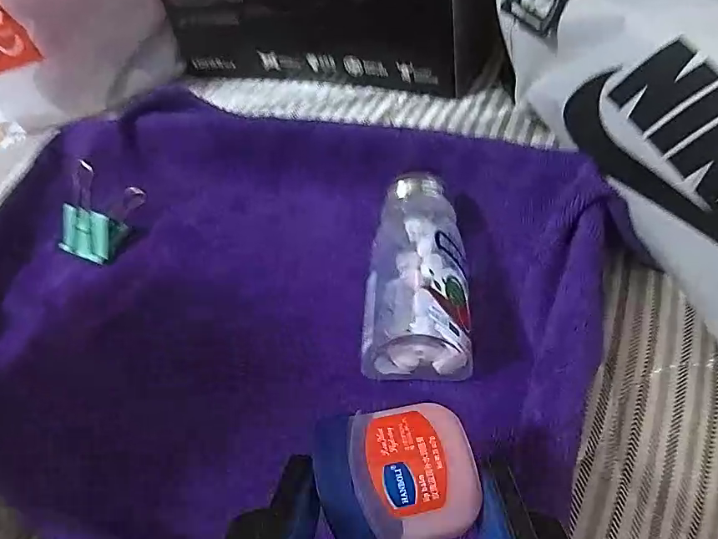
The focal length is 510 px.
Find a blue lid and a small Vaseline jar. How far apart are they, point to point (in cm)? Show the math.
Blue lid: at (343, 512), depth ≈ 10.6 cm
Small Vaseline jar: at (398, 479), depth ≈ 10.9 cm
Difference across the image ≈ 1.4 cm
Depth difference = 10.9 - 10.6 = 0.3 cm
Total distance = √(difference across the image² + depth difference²) = √(1.4² + 0.3²) = 1.4 cm
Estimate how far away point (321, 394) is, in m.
0.19
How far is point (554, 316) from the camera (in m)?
0.17
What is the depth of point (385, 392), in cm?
18.6
